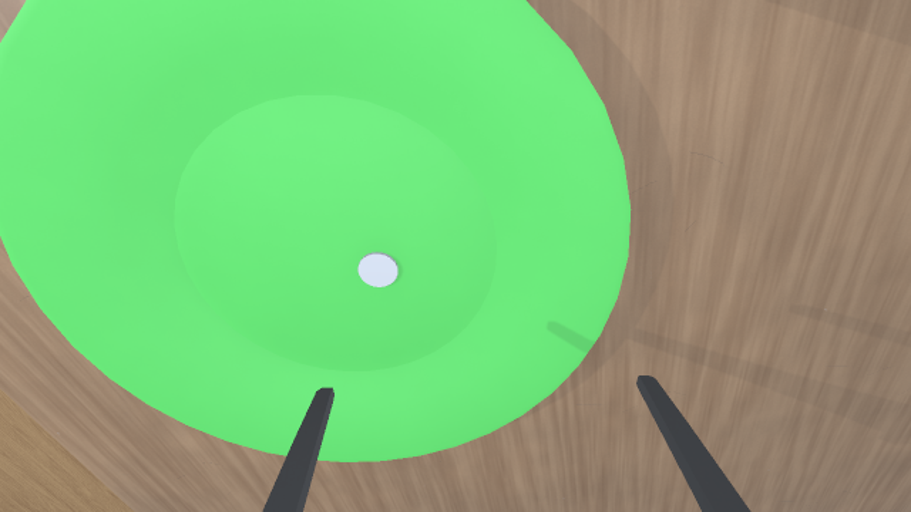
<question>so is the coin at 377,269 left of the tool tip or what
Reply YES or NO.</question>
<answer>YES.</answer>
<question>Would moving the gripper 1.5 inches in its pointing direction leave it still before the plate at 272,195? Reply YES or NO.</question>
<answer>YES.</answer>
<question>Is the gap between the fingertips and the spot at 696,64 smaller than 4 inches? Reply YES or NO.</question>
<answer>NO.</answer>
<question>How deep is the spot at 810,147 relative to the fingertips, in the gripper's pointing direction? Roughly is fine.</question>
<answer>3 inches.</answer>
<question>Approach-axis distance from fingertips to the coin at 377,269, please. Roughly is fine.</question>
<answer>3 inches.</answer>
